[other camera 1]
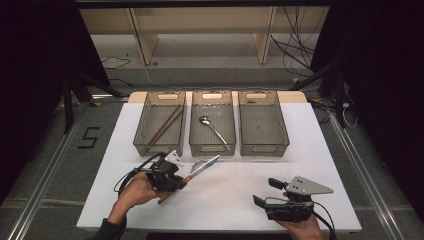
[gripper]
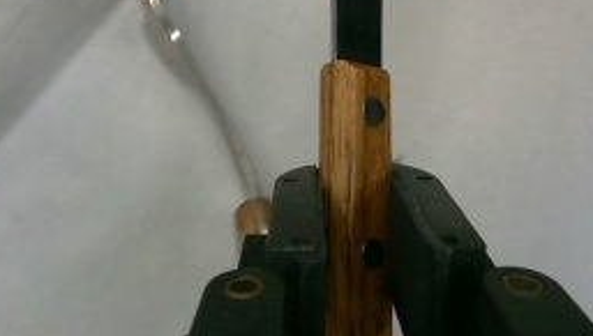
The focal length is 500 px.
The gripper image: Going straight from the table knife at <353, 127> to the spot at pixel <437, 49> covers 0.101 m.
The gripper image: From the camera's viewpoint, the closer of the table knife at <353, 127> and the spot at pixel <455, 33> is the table knife at <353, 127>.
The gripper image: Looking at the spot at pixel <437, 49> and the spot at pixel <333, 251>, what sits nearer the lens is the spot at pixel <333, 251>.
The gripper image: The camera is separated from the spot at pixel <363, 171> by 0.081 m.
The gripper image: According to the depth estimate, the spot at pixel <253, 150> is 0.158 m from the camera.
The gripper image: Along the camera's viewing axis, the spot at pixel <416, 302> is 0.076 m out.
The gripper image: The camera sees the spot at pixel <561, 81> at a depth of 0.168 m.
